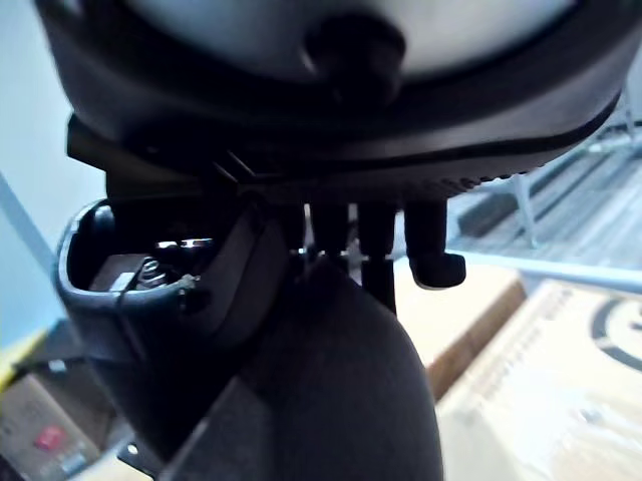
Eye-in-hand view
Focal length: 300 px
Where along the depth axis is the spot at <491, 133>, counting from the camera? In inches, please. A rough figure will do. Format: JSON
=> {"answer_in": 2}
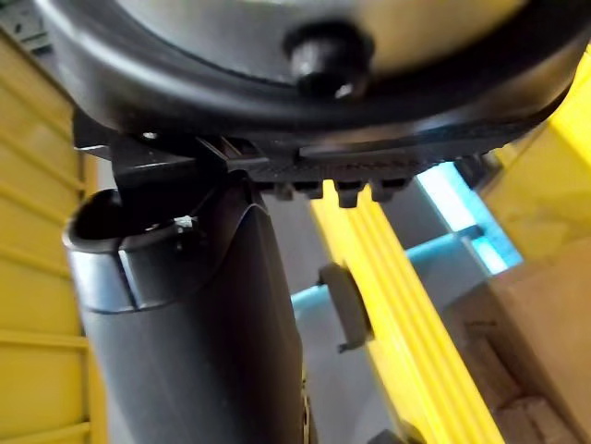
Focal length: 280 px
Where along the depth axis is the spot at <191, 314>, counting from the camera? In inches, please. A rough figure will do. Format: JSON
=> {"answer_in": 2}
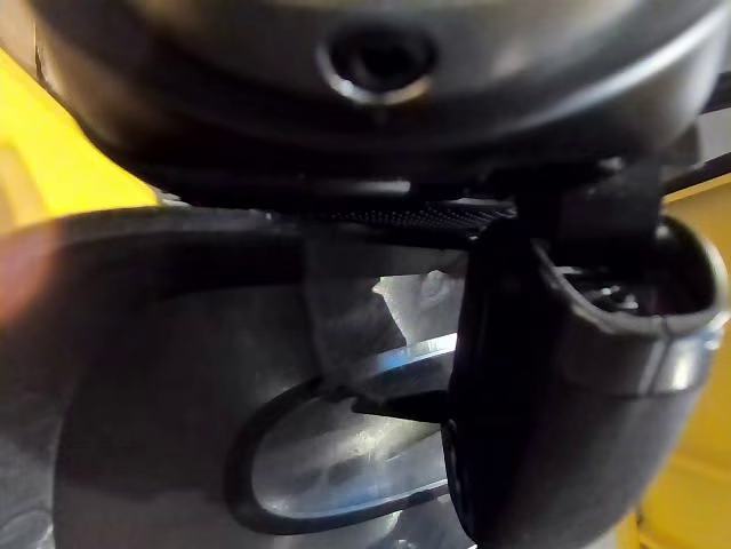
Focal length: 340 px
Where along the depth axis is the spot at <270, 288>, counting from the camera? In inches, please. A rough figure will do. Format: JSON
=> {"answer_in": 3}
